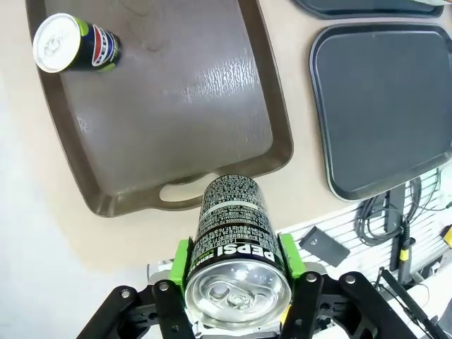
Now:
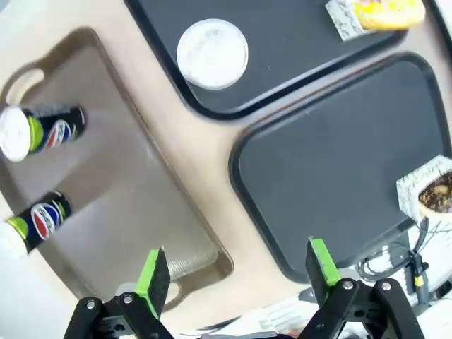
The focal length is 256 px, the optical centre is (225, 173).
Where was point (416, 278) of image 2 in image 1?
[402, 251]
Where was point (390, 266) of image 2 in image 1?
[384, 232]
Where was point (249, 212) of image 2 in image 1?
[313, 105]
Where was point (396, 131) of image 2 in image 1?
[427, 80]
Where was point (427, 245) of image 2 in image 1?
[415, 221]
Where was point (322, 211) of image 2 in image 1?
[369, 125]
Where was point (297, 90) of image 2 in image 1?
[367, 17]
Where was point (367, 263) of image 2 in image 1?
[368, 220]
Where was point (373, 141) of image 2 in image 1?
[412, 80]
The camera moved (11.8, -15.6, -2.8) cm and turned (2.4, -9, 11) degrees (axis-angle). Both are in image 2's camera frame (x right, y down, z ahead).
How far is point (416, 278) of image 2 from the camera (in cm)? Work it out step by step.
In image 1: (402, 251)
Lens distortion: too large to triangulate
Depth ≈ 54.1 cm
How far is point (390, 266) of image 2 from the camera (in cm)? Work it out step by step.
In image 1: (384, 232)
Lens distortion: too large to triangulate
Depth ≈ 55.0 cm
